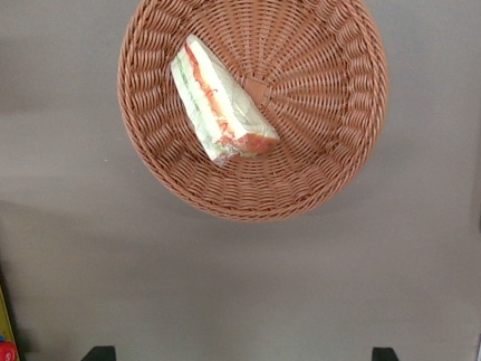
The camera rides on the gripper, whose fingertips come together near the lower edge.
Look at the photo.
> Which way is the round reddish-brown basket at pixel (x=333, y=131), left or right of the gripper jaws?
right
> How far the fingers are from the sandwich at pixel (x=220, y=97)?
31.6 cm
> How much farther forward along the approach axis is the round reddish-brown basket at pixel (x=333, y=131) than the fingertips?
37.7 cm
